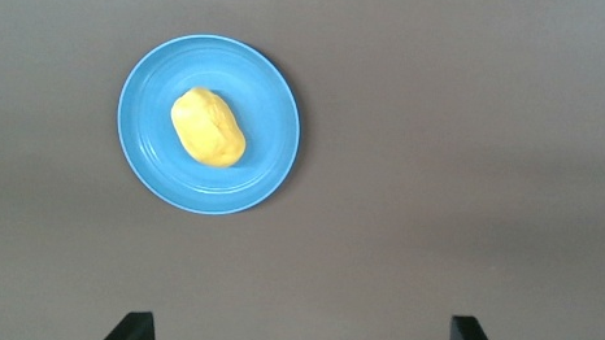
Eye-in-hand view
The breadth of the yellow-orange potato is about 6.0 cm.
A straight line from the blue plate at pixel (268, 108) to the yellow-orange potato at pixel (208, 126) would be 7.1 cm long.
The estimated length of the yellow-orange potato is 8.8 cm.
